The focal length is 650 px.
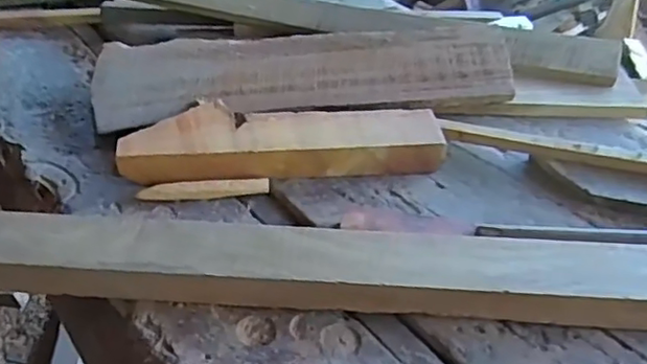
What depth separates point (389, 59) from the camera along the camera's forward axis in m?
0.836

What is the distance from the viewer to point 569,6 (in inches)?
68.00

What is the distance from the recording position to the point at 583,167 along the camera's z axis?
2.416ft

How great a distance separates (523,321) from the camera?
589mm

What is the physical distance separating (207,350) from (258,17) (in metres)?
0.528

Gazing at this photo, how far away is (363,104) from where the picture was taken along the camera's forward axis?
2.602 ft

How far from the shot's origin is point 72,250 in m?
0.573

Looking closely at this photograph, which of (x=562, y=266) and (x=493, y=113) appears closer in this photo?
(x=562, y=266)

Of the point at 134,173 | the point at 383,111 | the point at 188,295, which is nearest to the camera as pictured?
the point at 188,295

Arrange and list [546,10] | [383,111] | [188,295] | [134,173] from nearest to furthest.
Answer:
[188,295] → [134,173] → [383,111] → [546,10]

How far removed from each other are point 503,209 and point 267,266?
0.284 metres

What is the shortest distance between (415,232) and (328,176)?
0.143 meters

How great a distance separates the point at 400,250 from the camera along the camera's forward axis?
0.594 meters

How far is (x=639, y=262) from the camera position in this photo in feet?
1.966

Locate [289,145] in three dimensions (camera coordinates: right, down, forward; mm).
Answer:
(-39, -39, 711)

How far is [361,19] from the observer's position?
0.897 m

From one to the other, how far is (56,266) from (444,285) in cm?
34.2

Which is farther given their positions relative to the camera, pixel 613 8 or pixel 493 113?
pixel 613 8

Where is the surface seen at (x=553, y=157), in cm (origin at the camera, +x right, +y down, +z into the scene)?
(25.3, -2.7, 74.7)

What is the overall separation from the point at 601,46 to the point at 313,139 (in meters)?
0.425

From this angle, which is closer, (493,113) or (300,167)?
(300,167)

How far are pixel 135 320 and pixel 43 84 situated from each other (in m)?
0.450

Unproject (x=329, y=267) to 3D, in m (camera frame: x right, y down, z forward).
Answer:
(0.004, 0.075, 0.572)
